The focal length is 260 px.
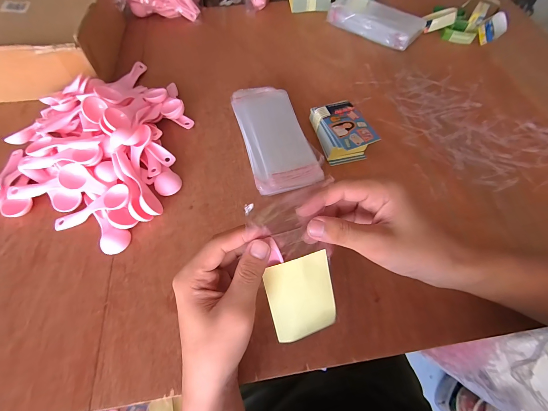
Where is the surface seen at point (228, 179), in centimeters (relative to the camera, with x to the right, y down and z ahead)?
(-6.9, -3.9, 39.3)

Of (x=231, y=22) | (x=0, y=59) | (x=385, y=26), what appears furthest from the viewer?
(x=231, y=22)

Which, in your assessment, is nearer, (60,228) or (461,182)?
(60,228)

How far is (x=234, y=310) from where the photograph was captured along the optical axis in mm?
185

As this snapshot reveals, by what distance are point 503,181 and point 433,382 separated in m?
1.025

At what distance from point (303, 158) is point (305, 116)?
0.394 ft

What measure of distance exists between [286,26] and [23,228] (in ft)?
2.106

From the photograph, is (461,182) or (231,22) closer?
(461,182)

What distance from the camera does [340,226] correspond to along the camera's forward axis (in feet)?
0.689

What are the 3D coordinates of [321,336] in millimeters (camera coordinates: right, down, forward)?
(52, 143, 286)

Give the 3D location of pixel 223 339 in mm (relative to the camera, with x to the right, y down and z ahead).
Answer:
(-35, 93, 183)

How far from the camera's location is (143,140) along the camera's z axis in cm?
38.2

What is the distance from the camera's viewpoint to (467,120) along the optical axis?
0.447 m

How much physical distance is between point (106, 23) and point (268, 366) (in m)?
0.651

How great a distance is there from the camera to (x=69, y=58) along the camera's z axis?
0.431m

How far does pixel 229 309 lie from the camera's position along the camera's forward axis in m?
0.186

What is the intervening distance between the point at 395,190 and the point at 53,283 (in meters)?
0.391

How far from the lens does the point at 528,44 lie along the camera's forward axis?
1.836ft

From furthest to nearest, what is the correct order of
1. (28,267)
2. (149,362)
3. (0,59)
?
(0,59), (28,267), (149,362)

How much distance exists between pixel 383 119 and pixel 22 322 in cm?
56.6

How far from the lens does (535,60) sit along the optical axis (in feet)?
1.771

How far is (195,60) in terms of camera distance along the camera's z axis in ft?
1.789

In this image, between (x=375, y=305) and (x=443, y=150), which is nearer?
(x=375, y=305)
